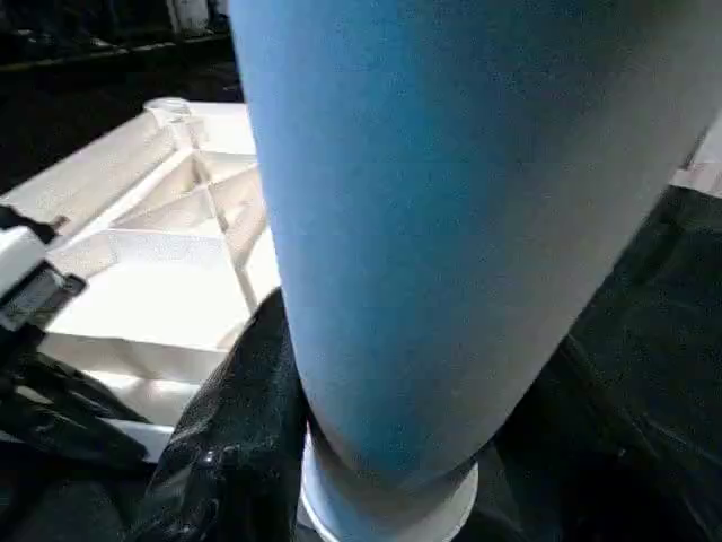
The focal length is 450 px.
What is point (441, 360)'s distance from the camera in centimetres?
5.8

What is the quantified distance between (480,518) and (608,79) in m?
0.246

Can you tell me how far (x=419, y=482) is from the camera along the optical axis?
0.087 m

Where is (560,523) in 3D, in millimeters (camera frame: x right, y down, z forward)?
(32, 40, 71)

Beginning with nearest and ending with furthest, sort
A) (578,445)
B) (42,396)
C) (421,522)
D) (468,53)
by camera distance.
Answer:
1. (468,53)
2. (578,445)
3. (421,522)
4. (42,396)

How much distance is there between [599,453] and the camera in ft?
0.216

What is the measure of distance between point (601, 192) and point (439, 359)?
0.091ft

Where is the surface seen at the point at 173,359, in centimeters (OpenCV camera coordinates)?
(-11.9, 5.4, 28.4)

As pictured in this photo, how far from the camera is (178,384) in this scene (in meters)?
0.295

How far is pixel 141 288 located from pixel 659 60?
1.315ft

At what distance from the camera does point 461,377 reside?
61 millimetres

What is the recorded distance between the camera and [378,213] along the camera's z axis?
4.5 cm

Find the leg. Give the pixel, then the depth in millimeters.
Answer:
(451, 226), 44 millimeters

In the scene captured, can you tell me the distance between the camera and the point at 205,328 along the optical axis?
337 millimetres

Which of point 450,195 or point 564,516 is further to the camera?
point 564,516

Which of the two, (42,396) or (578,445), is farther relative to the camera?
(42,396)

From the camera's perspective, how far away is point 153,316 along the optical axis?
1.137 ft

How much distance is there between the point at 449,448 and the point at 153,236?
383 millimetres
